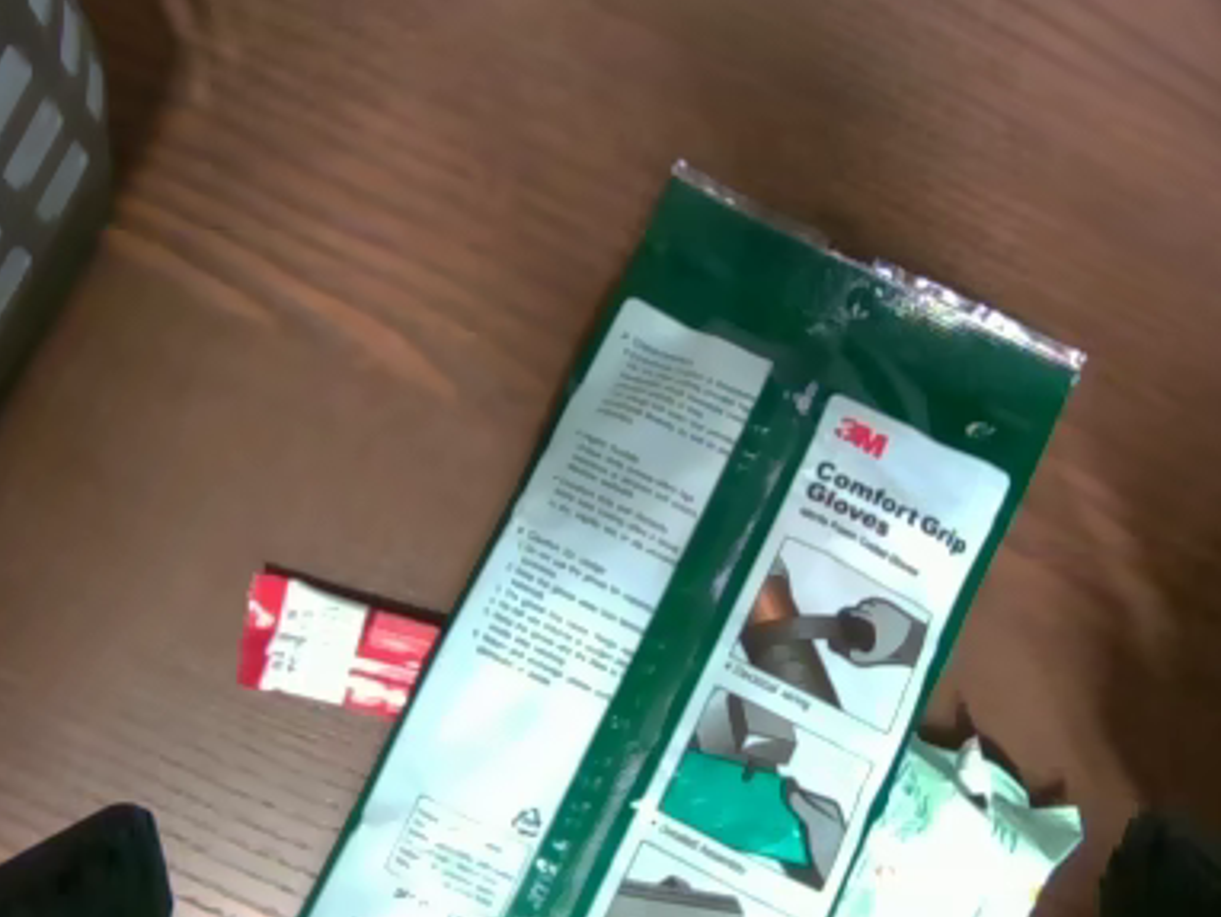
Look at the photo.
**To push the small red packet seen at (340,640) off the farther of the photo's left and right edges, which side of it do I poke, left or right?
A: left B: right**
A

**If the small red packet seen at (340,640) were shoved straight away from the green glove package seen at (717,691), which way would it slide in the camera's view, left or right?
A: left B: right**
A

